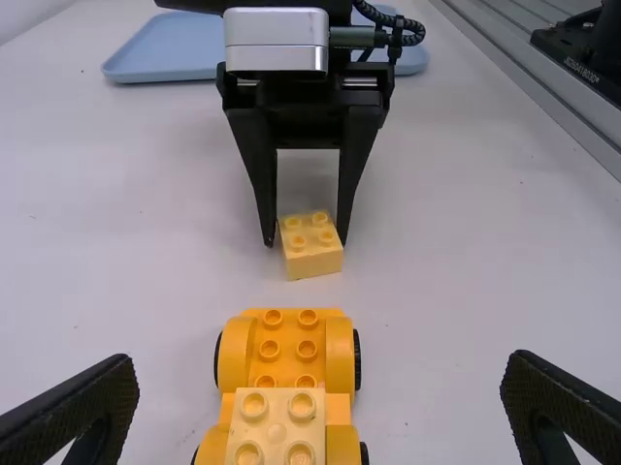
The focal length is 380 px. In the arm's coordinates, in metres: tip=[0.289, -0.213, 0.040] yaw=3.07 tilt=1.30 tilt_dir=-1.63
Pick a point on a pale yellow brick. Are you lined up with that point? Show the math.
Pale yellow brick: at (277, 432)
Going straight down, the gripper lands at: (330, 436)
Offset right in the image ~ -0.017 m
Offset up in the image ~ 0.001 m
Image right, in the arm's axes = (cos(yaw), sin(yaw)) = (cos(3.07), sin(3.07)) = (-0.997, 0.072)
Image up, in the arm's axes = (-sin(yaw), cos(yaw)) = (-0.072, -0.997)
Move = offset right * image right + offset up * image up = -0.017 * (-0.997, 0.072) + 0.001 * (-0.072, -0.997) = (0.017, -0.002) m
Goal = tip + move = (0.289, -0.213) + (0.017, -0.002) = (0.306, -0.215) m
Length of the move = sqrt(0.017**2 + (-0.002)**2) = 0.017 m
Lined up (within 0.02 m)? 0.017 < 0.02, so yes
